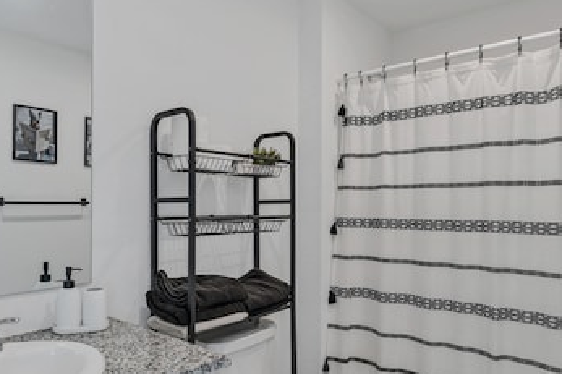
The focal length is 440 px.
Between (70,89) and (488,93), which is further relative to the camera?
(488,93)

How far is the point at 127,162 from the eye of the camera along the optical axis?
4.96 feet

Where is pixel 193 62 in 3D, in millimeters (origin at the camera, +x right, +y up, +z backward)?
(-363, 501, -1788)

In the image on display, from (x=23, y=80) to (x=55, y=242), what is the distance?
1.68 ft

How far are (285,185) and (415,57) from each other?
1349 millimetres

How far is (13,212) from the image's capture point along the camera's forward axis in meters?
1.26

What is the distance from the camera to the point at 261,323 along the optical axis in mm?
1730

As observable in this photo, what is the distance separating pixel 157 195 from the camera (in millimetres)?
1614

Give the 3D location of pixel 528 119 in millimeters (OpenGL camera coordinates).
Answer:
(989, 271, -1972)

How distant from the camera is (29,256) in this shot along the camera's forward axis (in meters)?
1.26

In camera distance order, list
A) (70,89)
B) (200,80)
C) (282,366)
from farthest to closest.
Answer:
(282,366)
(200,80)
(70,89)

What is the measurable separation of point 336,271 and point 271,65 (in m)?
1.08

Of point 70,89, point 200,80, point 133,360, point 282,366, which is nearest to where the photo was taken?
point 133,360

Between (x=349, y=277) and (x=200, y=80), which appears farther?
(x=349, y=277)

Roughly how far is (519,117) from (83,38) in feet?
5.65

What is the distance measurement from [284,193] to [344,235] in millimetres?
377

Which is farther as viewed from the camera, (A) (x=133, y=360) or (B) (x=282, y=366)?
(B) (x=282, y=366)

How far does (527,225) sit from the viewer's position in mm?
1948

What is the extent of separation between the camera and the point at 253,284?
185 centimetres

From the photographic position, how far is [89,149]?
1402mm

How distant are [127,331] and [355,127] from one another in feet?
5.05

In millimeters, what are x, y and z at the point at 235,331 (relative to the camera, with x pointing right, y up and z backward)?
(-177, -542, -1632)

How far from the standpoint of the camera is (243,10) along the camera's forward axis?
2.05m
